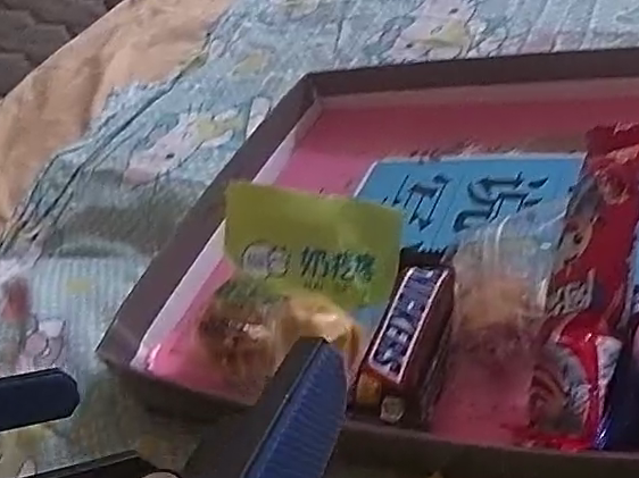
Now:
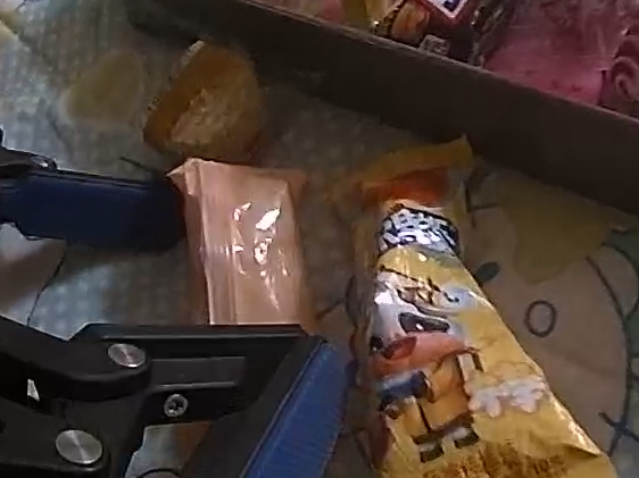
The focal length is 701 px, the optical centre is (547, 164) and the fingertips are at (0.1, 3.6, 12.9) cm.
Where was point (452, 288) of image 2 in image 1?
out of view
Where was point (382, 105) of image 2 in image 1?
[365, 454]
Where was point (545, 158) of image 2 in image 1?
[501, 474]
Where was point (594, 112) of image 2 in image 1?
[522, 451]
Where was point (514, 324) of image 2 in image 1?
out of view
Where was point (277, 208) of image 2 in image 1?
out of view
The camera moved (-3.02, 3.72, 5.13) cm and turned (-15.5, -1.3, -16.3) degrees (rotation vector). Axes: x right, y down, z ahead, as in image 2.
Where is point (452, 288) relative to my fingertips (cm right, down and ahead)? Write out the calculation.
Same point in image 1: out of view, so can't triangulate
Depth ≈ 13.3 cm
Right of the camera = (x - centre x) · depth / focal length = (452 - 547) · 13.3 / 701 = -1.8 cm
Down from the camera = (y - centre y) · depth / focal length = (288 - 164) · 13.3 / 701 = 2.4 cm
From the fingertips = (right, down, depth) - fingertips = (-1.8, 2.4, 13.3) - (0.1, 3.6, 12.9) = (-1.9, -1.2, 0.4) cm
Would the fingertips close on that exact spot? maybe
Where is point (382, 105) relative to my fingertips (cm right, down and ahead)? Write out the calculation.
Same point in image 1: (365, 454)
Lens distortion: too large to triangulate
Depth ≈ 19.3 cm
Right of the camera ≈ -4.7 cm
Down from the camera ≈ -1.7 cm
From the fingertips = (right, down, depth) - fingertips = (-4.7, -1.7, 19.3) - (0.1, 3.6, 12.9) = (-4.8, -5.3, 6.4) cm
Would the fingertips close on that exact spot? no
